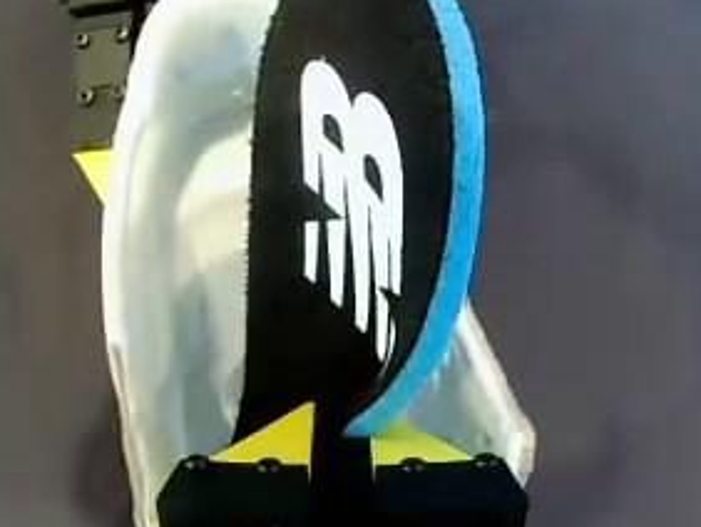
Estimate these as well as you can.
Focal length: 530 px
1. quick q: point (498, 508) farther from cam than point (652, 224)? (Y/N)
N.
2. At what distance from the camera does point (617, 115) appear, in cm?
24.1
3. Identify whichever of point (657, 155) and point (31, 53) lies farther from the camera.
point (657, 155)
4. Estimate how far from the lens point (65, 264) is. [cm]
19.4
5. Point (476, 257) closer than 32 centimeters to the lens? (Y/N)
Y.
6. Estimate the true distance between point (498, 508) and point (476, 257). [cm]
15.0
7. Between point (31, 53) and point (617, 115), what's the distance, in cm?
29.7
